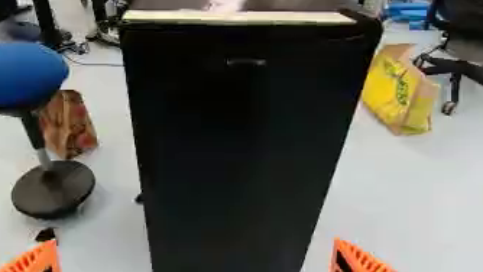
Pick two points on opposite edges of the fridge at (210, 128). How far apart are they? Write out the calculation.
Actual size ≈ 44.3 cm
Edge pixels: (133, 128), (349, 128)
Size in pixels = 349 − 133 = 216 px
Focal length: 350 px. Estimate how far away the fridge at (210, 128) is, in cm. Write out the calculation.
Distance from the camera = focal length × actual size / size in pixels = 350 × 44.3 / 216 = 71.8 cm
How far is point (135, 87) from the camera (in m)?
0.669
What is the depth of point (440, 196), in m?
1.364
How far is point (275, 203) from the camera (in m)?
0.846
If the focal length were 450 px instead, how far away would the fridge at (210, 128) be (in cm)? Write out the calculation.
Distance from the camera = focal length × actual size / size in pixels = 450 × 44.3 / 216 = 92.3 cm
